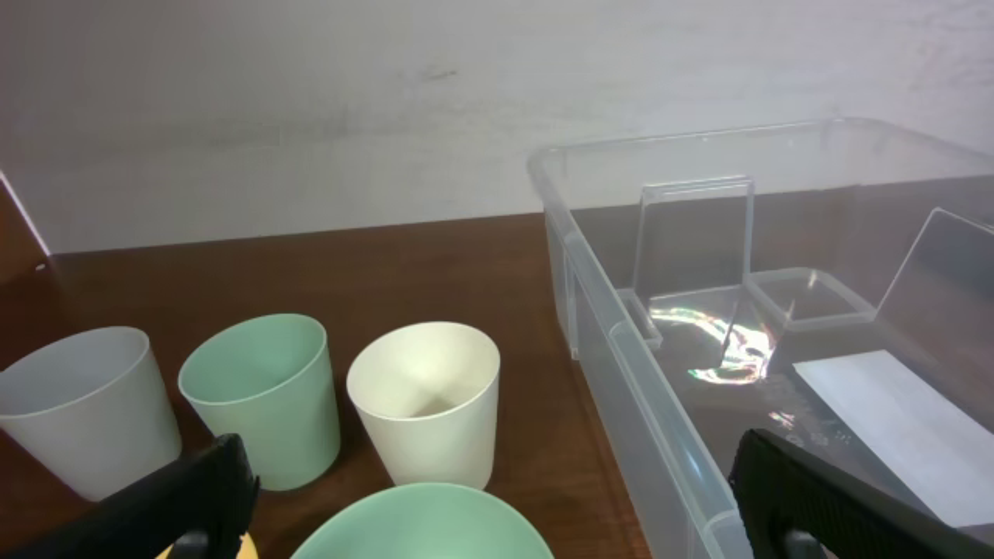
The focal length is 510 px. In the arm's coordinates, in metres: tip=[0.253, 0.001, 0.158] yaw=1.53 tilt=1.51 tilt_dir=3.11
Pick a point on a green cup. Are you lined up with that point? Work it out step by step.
Green cup: pixel (277, 409)
Spot straight below the gripper: below the picture
Gap right in the picture: about -0.120 m
Gap up in the picture: about 0.123 m
Picture right, in the arm's axes = (cos(yaw), sin(yaw)) = (cos(1.53), sin(1.53)) = (0.041, 0.999)
Picture up, in the arm's axes = (-sin(yaw), cos(yaw)) = (-0.999, 0.041)
Move = gap right * picture right + gap up * picture up = -0.120 * (0.041, 0.999) + 0.123 * (-0.999, 0.041) = (-0.128, -0.115) m
Target = tip + move = (0.253, 0.001) + (-0.128, -0.115) = (0.125, -0.114) m
Length of the move = sqrt((-0.128)^2 + (-0.115)^2) = 0.172 m
Lined up (within 0.02 m)? 0.172 >= 0.02, so no
